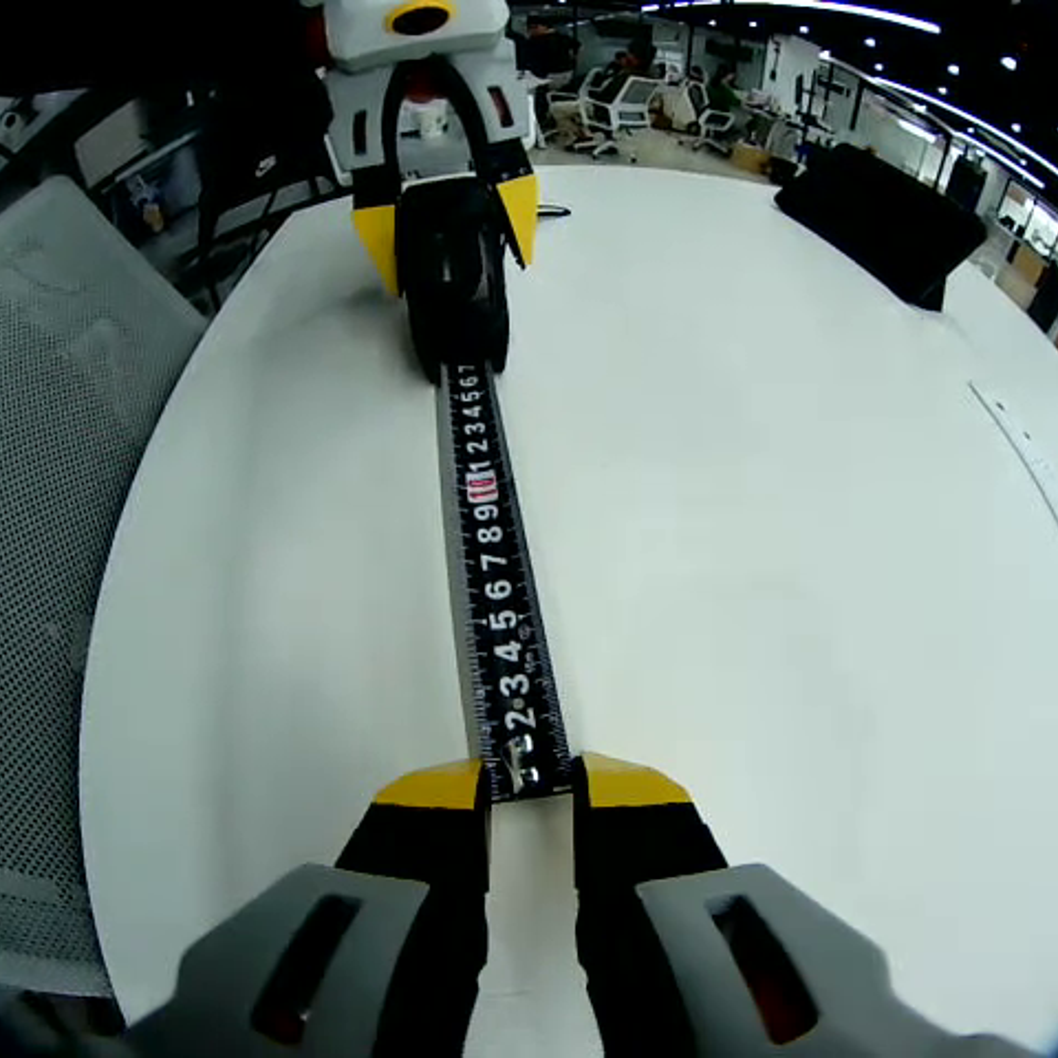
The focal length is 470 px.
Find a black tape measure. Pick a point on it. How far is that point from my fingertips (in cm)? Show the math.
Where the fingertips would meet: pixel (530, 755), depth ≈ 12.5 cm
Black tape measure: pixel (503, 629), depth ≈ 13.1 cm
Forward = object depth - fingertip depth = 13.1 - 12.5 = 0.6 cm
Right of the fingertips ≈ -0.8 cm
Down from the fingertips ≈ -3.7 cm
Distance = √(forward² + right² + down²) = √(0.6² + (-0.8)² + (-3.7)²) = 3.8 cm
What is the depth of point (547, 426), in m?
0.195
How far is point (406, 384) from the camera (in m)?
0.214
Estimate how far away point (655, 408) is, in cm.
19.9
